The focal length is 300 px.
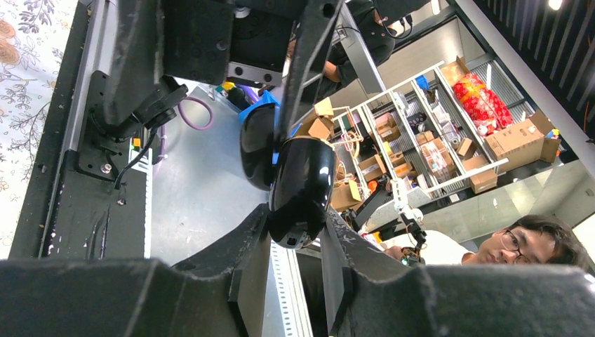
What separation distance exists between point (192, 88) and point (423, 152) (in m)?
3.323

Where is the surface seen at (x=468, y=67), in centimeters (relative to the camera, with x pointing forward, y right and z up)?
(407.8, 231.0, 141.7)

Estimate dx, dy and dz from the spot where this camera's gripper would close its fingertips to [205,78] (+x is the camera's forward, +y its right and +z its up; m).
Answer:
(0.050, -0.060, 0.080)

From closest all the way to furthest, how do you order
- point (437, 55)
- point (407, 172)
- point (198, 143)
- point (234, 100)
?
point (198, 143), point (234, 100), point (407, 172), point (437, 55)

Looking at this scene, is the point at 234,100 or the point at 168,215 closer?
the point at 168,215

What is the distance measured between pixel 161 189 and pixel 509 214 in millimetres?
4651

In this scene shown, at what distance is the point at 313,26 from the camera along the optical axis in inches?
6.13

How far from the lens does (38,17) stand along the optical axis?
459 mm

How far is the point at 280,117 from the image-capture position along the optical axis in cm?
14.7

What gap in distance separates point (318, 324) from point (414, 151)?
3.341 metres

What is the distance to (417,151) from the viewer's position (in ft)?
11.987

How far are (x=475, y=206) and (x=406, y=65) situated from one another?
2.076 metres

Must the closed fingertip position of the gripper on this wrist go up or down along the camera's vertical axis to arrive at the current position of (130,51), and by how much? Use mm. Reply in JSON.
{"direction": "up", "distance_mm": 72}

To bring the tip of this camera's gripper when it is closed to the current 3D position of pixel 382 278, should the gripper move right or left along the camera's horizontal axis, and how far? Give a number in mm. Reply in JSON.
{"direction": "right", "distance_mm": 19}

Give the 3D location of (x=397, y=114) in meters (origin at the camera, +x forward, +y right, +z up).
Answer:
(4.061, 1.328, 0.777)

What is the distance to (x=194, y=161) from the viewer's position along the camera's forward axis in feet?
2.071

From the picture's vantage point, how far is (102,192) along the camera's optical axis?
16.73 inches

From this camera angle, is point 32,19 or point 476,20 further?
point 476,20

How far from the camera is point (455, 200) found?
142.33 inches

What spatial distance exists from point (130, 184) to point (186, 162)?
0.151 m

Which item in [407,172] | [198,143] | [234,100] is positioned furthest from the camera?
[407,172]

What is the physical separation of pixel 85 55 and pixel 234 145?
37.3cm

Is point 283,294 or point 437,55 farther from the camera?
point 437,55

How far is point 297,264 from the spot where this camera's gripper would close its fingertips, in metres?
0.709

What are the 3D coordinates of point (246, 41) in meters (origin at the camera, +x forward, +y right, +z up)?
(0.204, -0.036, 0.088)

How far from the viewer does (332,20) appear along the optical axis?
0.528 feet

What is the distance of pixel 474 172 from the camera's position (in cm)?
329.6
